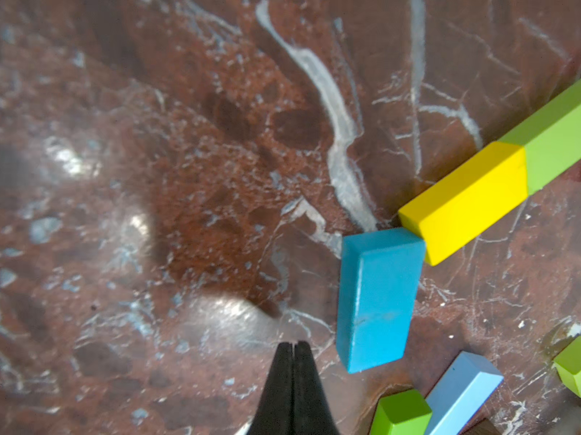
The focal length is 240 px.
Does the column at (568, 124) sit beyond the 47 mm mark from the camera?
Yes
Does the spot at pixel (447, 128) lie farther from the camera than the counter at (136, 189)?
Yes
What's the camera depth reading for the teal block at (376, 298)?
97 mm
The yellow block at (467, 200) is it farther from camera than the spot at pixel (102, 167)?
Yes
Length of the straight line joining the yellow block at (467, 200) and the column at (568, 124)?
49 mm
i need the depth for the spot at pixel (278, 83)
73 mm
